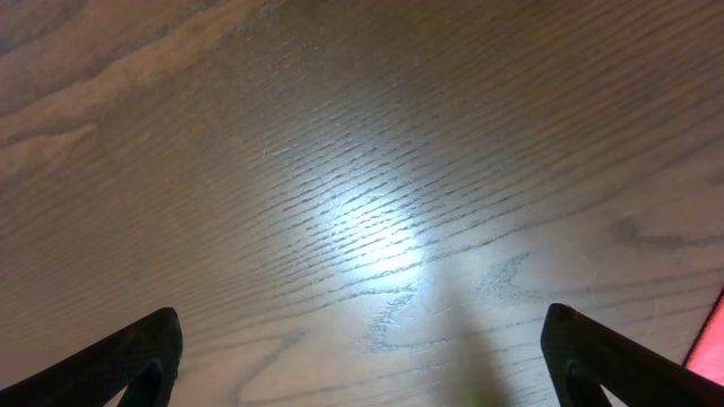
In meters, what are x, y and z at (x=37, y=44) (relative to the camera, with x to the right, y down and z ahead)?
(-0.164, -0.081, 0.186)

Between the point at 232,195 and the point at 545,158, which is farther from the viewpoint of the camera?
the point at 232,195

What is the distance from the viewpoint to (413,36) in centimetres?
17.2

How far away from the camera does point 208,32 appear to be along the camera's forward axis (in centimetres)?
17.7

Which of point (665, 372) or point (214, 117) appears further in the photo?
point (214, 117)

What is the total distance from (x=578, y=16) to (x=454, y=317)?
18.2 centimetres

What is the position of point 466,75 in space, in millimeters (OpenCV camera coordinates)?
(52, -62, 177)

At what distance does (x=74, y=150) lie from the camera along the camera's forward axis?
211 mm

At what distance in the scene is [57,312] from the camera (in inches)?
10.66

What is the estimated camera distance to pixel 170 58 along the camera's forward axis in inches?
7.25

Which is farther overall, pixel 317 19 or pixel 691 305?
pixel 691 305

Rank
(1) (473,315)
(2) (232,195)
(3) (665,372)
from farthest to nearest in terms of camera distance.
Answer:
1. (1) (473,315)
2. (2) (232,195)
3. (3) (665,372)

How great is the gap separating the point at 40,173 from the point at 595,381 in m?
0.29

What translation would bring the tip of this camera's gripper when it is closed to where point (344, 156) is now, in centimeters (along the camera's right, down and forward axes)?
(-0.8, -6.0, 10.5)

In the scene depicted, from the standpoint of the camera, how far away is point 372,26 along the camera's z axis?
0.561 ft

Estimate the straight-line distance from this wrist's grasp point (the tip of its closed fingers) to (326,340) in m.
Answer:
0.18

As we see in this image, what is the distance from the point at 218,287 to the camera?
0.812 ft

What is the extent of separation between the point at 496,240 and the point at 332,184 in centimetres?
10.2

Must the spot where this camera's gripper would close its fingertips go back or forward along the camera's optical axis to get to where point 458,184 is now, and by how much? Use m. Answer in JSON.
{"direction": "forward", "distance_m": 0.107}

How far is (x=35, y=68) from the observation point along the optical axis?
19.2 cm

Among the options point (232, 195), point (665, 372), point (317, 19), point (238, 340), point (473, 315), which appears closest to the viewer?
point (665, 372)

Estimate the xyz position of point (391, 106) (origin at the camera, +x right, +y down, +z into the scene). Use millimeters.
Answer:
(17, -48, 187)

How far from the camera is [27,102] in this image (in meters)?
0.20

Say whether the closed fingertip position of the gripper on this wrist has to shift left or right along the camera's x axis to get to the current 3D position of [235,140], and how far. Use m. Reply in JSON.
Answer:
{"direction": "left", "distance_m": 0.067}

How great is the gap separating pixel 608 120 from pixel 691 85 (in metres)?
0.04

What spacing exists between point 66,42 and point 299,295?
0.625 feet

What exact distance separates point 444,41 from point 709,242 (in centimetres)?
19.1
